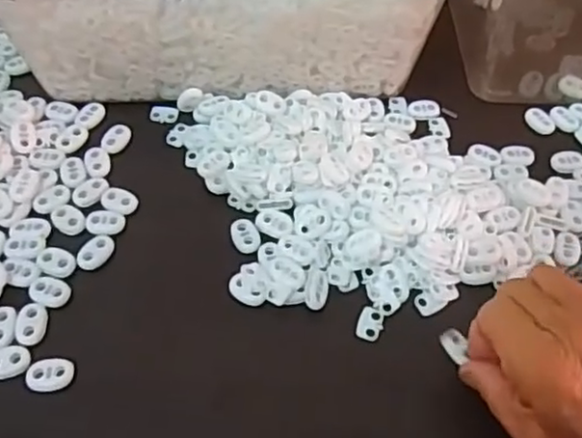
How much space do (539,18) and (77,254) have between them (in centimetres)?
36.4

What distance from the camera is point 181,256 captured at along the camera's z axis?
38.1 centimetres

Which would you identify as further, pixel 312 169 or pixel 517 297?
pixel 312 169

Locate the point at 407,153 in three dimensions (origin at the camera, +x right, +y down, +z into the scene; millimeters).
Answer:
(75, -43, 408)

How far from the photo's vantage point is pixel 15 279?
0.370 meters

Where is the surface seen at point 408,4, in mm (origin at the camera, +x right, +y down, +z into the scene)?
(71, -131, 378)

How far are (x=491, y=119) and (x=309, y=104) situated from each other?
0.431 feet

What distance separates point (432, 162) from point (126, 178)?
19.3cm

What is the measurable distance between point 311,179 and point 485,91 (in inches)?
6.34

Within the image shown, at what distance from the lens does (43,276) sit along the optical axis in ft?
1.224

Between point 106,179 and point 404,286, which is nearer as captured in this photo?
point 404,286

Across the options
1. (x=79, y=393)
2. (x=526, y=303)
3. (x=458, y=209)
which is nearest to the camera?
(x=526, y=303)

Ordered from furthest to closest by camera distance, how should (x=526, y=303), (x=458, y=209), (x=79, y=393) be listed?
(x=458, y=209) → (x=79, y=393) → (x=526, y=303)

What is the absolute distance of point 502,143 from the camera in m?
0.434

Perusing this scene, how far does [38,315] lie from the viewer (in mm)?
361

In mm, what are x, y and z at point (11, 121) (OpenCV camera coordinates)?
(-182, -65, 425)

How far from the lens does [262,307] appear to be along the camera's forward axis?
36.7cm

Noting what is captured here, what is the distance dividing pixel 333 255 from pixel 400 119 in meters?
0.121

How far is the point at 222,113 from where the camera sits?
0.429 m

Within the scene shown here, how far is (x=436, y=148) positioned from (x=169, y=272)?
0.189m

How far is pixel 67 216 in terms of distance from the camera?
15.54 inches

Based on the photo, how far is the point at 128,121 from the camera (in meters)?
0.438

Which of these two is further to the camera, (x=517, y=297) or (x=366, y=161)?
(x=366, y=161)
